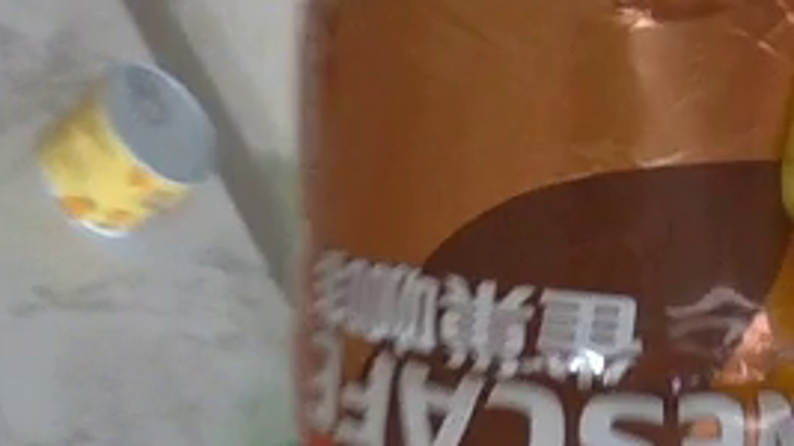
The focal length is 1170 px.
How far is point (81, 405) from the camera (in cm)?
57.5
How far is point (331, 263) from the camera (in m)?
0.11
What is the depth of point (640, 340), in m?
0.10
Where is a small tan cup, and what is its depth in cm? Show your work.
Position in the image: (126, 150)
Endpoints: (54, 197), (194, 102)
Span in the image = √((194 − 54)² + (197 − 102)²) = 169 px
Physical span ≈ 9.2 cm
Distance = focal length × physical span ÷ span in the image = 1170 × 9.2 ÷ 169 = 63.7 cm
